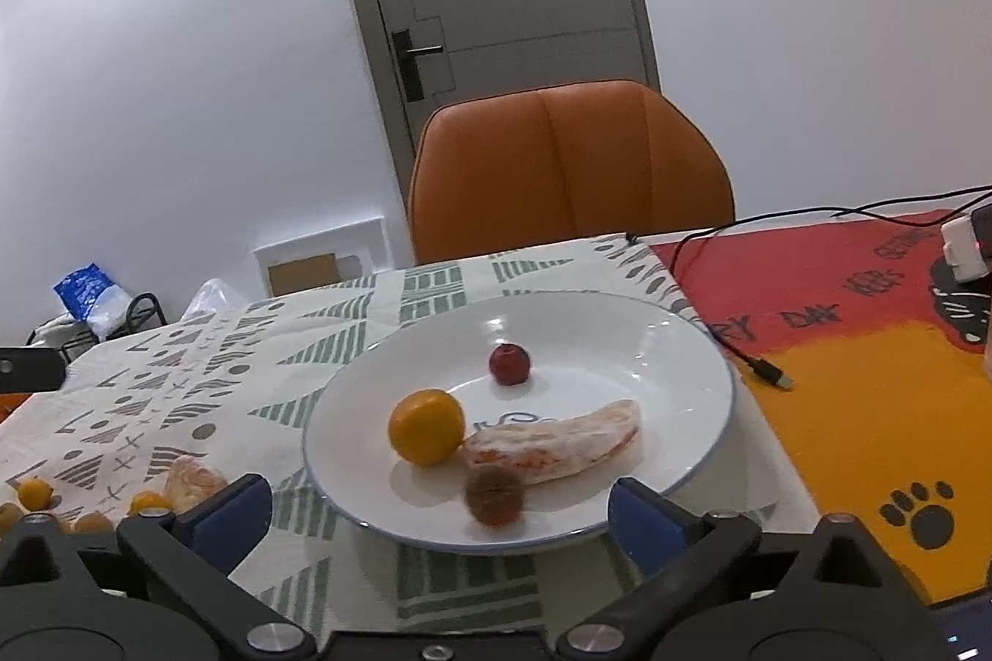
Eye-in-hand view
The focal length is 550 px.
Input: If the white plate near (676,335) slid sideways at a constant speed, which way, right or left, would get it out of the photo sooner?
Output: Right.
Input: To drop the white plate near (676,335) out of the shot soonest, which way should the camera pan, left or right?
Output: Left.
